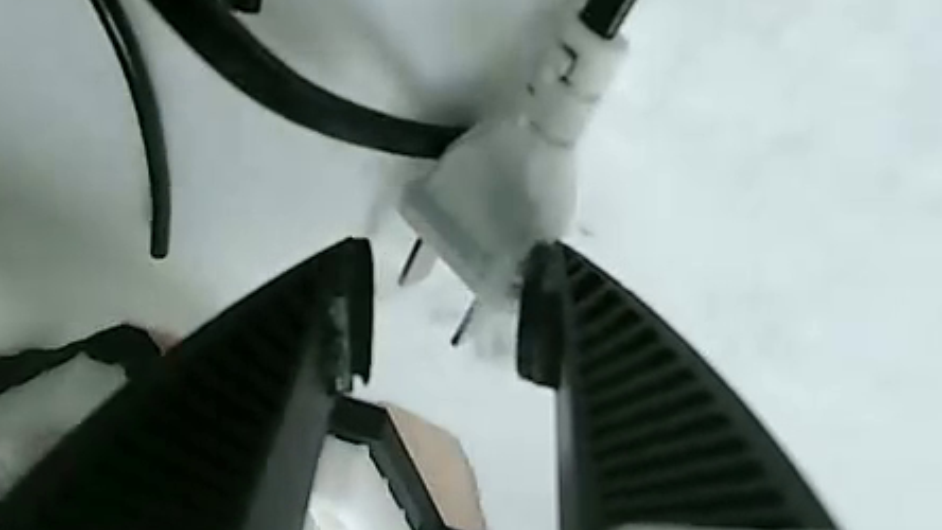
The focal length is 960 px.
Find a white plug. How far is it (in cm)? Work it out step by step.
Position in the image: (497, 196)
Edge pixels: (450, 150), (573, 207)
Size in pixels = √((573 - 450)² + (207 - 150)²) = 136 px
Physical size ≈ 1.8 cm
Depth = focal length × physical size / size in pixels = 960 × 1.8 / 136 = 12.7 cm
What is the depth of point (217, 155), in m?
0.149
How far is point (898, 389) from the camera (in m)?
0.153
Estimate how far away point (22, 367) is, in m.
0.207
